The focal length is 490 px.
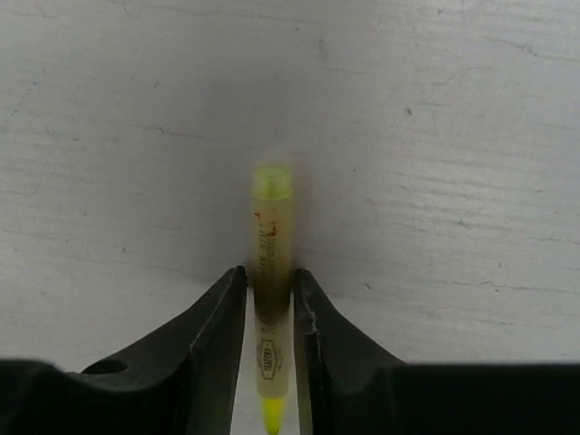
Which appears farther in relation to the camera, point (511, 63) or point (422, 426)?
point (511, 63)

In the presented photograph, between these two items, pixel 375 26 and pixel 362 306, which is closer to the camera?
pixel 375 26

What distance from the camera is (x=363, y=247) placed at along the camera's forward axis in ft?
0.468

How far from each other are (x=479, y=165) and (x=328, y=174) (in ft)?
0.131

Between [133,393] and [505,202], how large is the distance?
0.364 feet

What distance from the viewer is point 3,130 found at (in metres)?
0.133

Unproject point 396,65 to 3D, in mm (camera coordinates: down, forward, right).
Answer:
(-37, 118, 26)

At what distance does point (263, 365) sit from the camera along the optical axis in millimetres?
159

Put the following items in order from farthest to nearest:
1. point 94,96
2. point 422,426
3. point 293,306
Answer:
1. point 293,306
2. point 94,96
3. point 422,426

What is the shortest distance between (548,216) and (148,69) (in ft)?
0.375

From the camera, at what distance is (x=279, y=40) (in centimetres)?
11.7

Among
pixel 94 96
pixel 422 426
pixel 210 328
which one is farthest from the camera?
pixel 94 96

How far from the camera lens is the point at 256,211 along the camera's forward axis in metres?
0.134

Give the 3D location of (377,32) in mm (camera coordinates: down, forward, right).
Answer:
(-44, 115, 21)

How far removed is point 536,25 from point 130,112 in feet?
0.334

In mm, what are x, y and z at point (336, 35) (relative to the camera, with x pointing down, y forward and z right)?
(-43, 116, 11)

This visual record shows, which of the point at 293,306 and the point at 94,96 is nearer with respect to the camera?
the point at 94,96

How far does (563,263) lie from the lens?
14.0 cm

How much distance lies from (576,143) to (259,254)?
0.089 meters

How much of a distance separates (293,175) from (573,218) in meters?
0.079

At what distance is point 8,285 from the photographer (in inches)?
6.29

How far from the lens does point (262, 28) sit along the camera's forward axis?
116 millimetres

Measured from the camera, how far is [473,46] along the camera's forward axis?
0.115 meters
